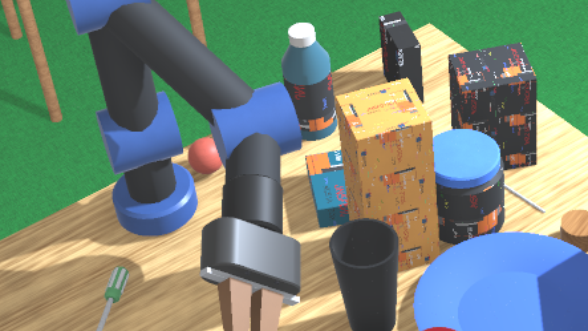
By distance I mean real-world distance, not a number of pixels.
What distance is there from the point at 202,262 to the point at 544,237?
38.1 centimetres

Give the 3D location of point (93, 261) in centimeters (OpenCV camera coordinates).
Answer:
(-22.3, 10.6, 152.3)

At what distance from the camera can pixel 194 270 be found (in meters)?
1.497

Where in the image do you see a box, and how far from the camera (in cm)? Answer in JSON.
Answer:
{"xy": [392, 165], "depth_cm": 136.3}

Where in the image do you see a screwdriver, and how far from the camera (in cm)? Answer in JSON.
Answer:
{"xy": [112, 298], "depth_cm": 146.3}

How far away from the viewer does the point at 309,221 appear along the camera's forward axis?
1.534 m

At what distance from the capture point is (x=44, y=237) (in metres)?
1.560

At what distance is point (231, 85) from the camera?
136.9cm

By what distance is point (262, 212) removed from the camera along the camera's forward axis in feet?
4.318

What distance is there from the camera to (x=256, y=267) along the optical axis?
1.289 meters

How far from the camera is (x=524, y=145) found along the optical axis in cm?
153.9

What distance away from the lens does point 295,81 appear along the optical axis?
157.6 centimetres

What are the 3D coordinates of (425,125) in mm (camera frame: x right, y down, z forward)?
(127, -39, 1340)

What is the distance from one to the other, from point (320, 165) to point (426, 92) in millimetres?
198
